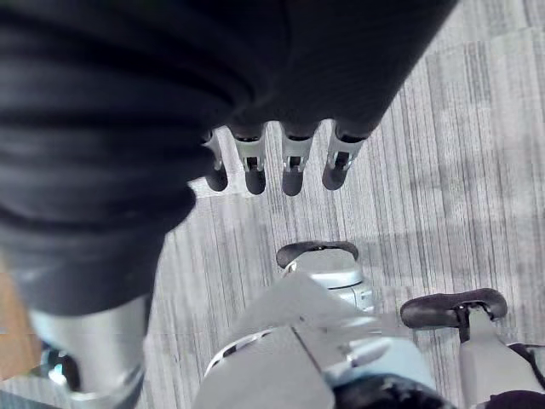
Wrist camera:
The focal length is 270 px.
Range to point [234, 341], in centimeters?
Roughly 17.9 centimeters.
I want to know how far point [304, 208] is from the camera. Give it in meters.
Roughly 0.640 meters from the viewpoint.
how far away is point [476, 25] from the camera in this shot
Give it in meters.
About 0.488 meters.
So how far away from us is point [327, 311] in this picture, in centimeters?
Close to 18.3 centimeters.
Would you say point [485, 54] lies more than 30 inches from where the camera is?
No
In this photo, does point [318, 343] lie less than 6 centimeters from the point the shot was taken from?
No
